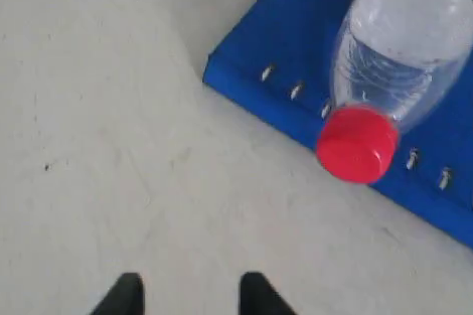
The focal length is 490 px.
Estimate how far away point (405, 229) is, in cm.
27.2
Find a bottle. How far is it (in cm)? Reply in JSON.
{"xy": [407, 44], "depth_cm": 24.9}
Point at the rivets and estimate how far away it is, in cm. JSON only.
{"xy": [412, 158], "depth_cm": 26.6}
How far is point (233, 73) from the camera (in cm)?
27.7
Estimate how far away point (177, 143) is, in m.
0.28
